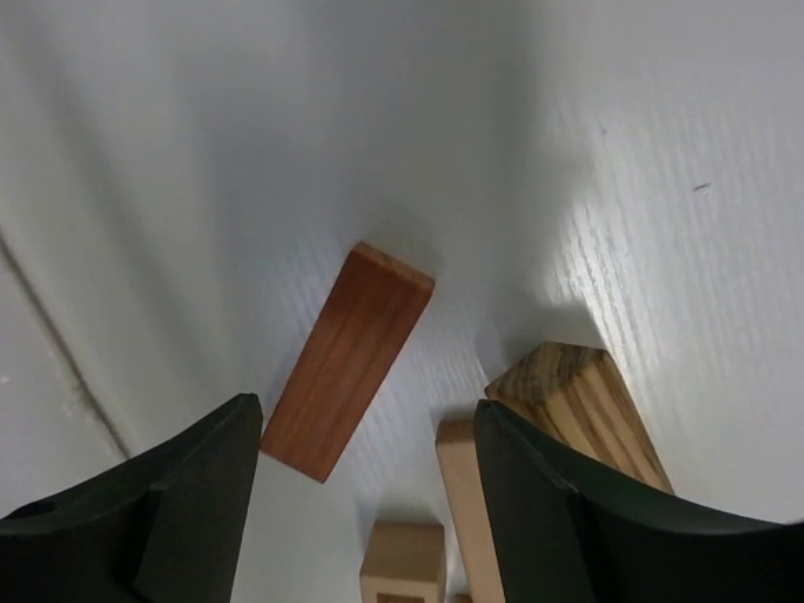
in the picture, is the tan block at x=456, y=449 down or up relative to the tan cube at x=405, y=562? up
Which side should the gripper move toward to increase its distance from the tan cube at x=405, y=562? left
Which lateral direction should the end effector move to get clear of the tan block at x=456, y=449? left
